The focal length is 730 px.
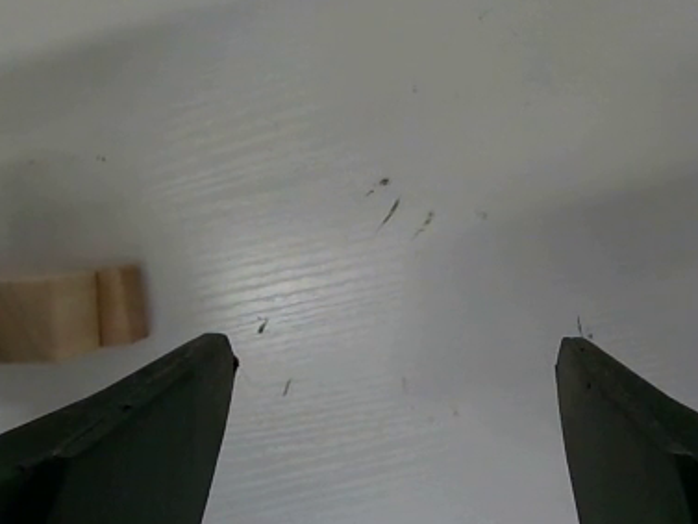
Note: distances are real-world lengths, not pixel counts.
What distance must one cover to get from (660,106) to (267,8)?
15.3 centimetres

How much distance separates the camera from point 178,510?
123 millimetres

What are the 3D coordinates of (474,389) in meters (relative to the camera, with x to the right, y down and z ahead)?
(0.049, 0.049, 0.277)

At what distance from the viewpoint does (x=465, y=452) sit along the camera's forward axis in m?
0.279

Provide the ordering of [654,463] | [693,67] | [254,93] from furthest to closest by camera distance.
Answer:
[254,93] > [693,67] > [654,463]

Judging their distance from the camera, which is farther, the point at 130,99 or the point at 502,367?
the point at 130,99

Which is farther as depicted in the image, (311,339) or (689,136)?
(311,339)

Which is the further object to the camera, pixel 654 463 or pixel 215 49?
pixel 215 49

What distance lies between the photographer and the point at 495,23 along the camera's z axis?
0.268m

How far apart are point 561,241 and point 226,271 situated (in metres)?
0.131

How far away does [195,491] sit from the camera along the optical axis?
13.2 cm

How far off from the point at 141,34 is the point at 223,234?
0.279 ft

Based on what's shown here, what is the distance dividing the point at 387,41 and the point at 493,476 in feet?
0.564

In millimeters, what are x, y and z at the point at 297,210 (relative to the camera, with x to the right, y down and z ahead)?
(-20, -20, 286)

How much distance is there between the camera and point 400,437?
28.4 cm

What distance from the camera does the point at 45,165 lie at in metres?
0.304

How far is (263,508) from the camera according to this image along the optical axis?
29.6 cm

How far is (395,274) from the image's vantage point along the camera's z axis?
280mm

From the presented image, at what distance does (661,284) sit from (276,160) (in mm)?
154

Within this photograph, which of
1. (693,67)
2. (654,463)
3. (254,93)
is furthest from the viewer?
(254,93)

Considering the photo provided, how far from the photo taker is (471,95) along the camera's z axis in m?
0.271

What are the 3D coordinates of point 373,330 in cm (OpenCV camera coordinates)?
(1.0, 2.7, 28.3)

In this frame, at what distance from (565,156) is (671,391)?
9.7cm
